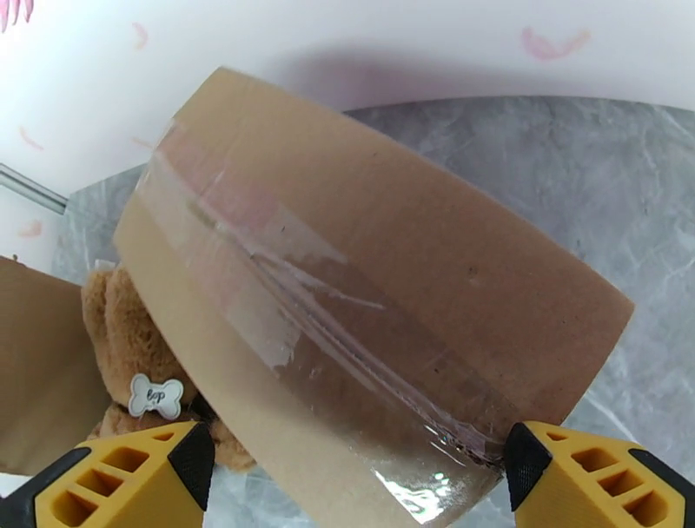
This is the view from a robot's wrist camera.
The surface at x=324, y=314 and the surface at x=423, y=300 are 1.3 inches apart.
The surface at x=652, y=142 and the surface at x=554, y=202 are 5.6 inches apart.
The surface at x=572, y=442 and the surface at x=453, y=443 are 1.6 inches apart.
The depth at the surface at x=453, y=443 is 4.0 inches.
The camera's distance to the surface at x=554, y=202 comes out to 10.7 inches.
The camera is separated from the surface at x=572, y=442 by 2.8 inches.
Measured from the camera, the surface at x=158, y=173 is 6.8 inches away.
